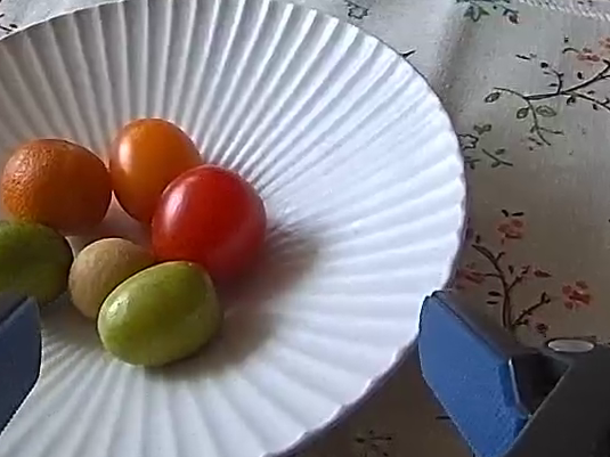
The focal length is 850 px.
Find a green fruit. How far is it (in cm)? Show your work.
Pixel: (163, 313)
Edges: (100, 339), (215, 293)
Size in pixels = √((215 - 100)² + (339 - 293)²) = 124 px
Real size ≈ 3.4 cm
Distance from the camera = focal length · real size / size in pixels = 850 · 3.4 / 124 = 23.3 cm
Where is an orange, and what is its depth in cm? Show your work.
Pixel: (55, 186)
Edges: (4, 169), (109, 199)
Size in pixels = √((109 - 4)² + (199 - 169)²) = 109 px
Real size ≈ 3.6 cm
Distance from the camera = focal length · real size / size in pixels = 850 · 3.6 / 109 = 28.1 cm
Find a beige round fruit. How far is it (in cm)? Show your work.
Pixel: (106, 262)
Edges: (72, 299), (133, 242)
Size in pixels = √((133 - 72)² + (299 - 242)²) = 83 px
Real size ≈ 2.5 cm
Distance from the camera = focal length · real size / size in pixels = 850 · 2.5 / 83 = 25.6 cm
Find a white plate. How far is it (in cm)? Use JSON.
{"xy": [283, 92], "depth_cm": 29.9}
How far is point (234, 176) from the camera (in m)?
0.26
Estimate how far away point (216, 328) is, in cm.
23.0
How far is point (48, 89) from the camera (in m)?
0.32
